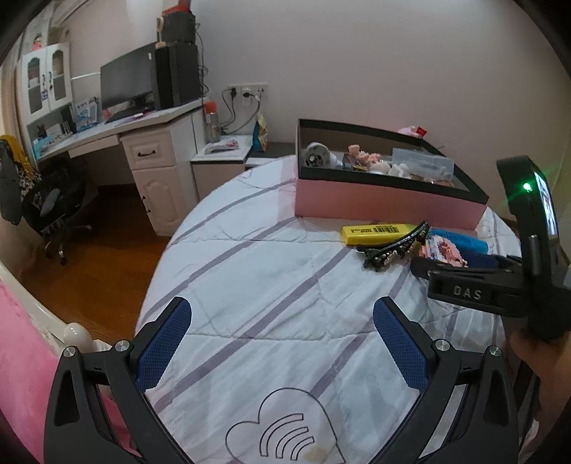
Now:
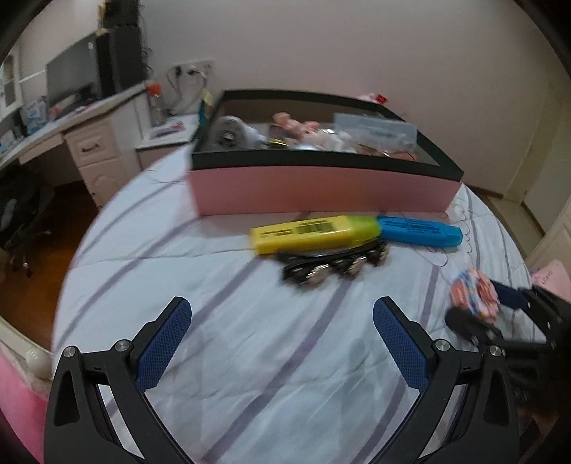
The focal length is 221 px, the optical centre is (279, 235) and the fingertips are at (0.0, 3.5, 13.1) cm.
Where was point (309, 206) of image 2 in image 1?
[378, 216]
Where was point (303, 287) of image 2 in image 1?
[379, 269]
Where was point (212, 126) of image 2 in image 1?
[303, 149]
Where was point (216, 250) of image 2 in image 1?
[315, 239]
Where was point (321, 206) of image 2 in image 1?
[387, 216]
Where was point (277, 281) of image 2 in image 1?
[362, 263]
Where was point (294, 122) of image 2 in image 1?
[363, 153]
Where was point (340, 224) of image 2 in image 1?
[402, 229]
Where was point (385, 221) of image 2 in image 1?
[431, 231]
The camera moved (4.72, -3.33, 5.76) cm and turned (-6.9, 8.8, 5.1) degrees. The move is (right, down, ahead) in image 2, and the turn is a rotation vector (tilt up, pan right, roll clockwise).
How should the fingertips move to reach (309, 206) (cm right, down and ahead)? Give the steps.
Same point in image 1: (378, 216)
Lens distortion: too large to triangulate
Estimated depth ≈ 18.2 cm
Right of the camera = (x − centre x) × depth / focal length = (309 − 279) × 18.2 / 221 = 2.5 cm
Down from the camera = (y − centre y) × depth / focal length = (206 − 235) × 18.2 / 221 = -2.4 cm
From the fingertips = (right, down, depth) − fingertips = (2.5, -2.4, 18.2) − (0.0, 3.5, 13.1) = (2.5, -5.9, 5.1) cm
Between the fingers? no
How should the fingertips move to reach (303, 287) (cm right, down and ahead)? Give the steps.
Same point in image 1: (379, 269)
Lens distortion: small
Corrected for the turn = (379, 269) rotated by (6.9, -8.8, -5.1) degrees = (341, 234)
Disparity in y = 234 − 287 = -53 px
Pixels from centre = 234 − 235 = -1 px
Depth = (focal length × move down − pixels from centre × move ahead) / disparity = (221 × (-3.33) − (-1) × 5.76) / (-53) = (-735.93 − (-5.76)) / (-53) = -730.17 / (-53) = 13.8 cm
Right of the camera ≈ 1.5 cm
Down from the camera ≈ 3.4 cm
From the fingertips = (right, down, depth) − fingertips = (1.5, 3.4, 13.8) − (0.0, 3.5, 13.1) = (1.5, -0.1, 0.7) cm
Between the fingers? maybe
